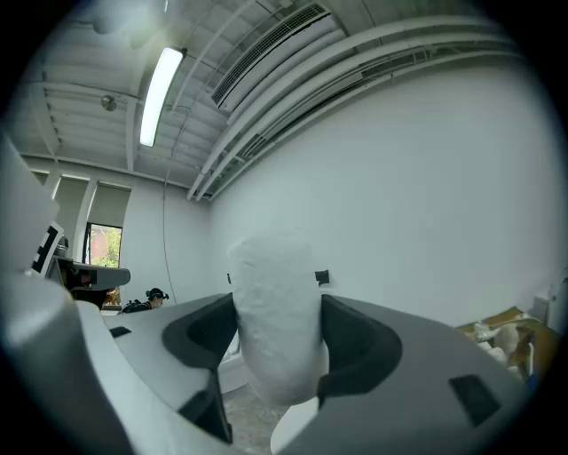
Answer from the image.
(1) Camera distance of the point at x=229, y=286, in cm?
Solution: About 177.0 centimetres.
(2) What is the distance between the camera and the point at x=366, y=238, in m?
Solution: About 0.792 metres.
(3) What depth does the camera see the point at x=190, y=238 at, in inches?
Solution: About 85.8 inches.
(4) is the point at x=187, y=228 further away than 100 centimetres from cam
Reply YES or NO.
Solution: YES.
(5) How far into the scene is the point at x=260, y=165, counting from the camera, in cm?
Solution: About 162.1 centimetres.
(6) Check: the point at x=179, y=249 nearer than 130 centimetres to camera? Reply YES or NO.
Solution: NO.
